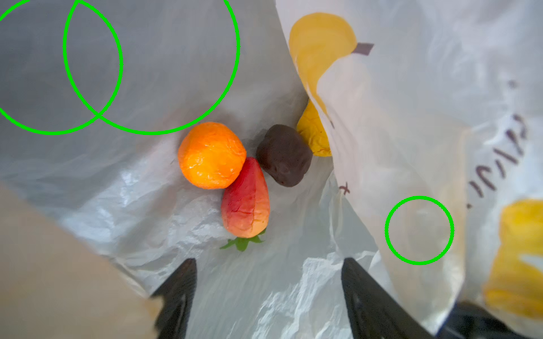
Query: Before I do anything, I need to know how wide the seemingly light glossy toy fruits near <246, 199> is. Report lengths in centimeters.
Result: 4.5 centimetres
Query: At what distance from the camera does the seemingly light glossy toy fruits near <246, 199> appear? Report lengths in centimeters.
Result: 18.0 centimetres
